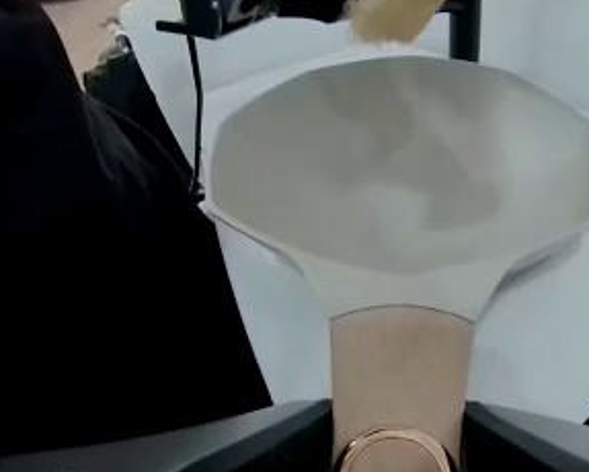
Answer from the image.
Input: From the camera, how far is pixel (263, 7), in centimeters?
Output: Somewhere near 19.0 centimeters.
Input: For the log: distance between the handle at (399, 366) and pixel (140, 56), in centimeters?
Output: Roughly 71.1 centimeters.
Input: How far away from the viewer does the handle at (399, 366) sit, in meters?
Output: Roughly 0.081 meters.
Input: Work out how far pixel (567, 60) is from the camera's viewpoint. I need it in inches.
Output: I'd estimate 10.4 inches.
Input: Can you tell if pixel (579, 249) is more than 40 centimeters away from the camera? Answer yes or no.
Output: No.
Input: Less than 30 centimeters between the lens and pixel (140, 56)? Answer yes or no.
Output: No.
